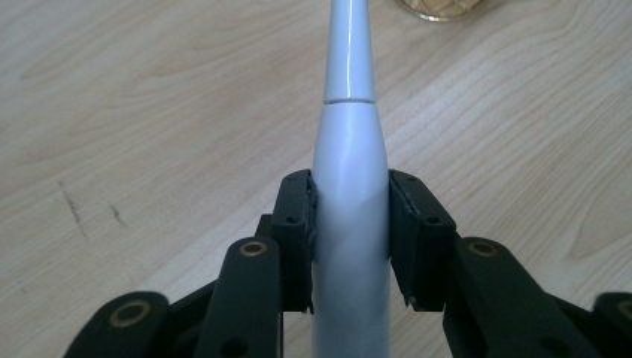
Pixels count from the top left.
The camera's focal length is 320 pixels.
Please report the distance between the lens and the toothbrush seen at (351, 179).
Answer:
approximately 91 millimetres
Which one is more distant from the lens: the spot at pixel (197, 69) or the spot at pixel (464, 337)?
Answer:
the spot at pixel (197, 69)
When you look at this picture and think about how far things are from the camera, which would you say is nearer, the spot at pixel (261, 27) or the spot at pixel (516, 254)?
Answer:
the spot at pixel (516, 254)
Checking: how far is the spot at pixel (146, 230) from my camera right now?
Answer:
approximately 184 millimetres
Straight-line distance, the spot at pixel (424, 224) to the toothbrush seen at (351, 179)?
Answer:
approximately 25 millimetres
is the camera less than 200 millimetres away from the spot at pixel (424, 224)
(yes/no)
Answer:
yes
What depth would a depth sensor at the camera report for the spot at pixel (173, 36)?
Answer:
approximately 211 millimetres
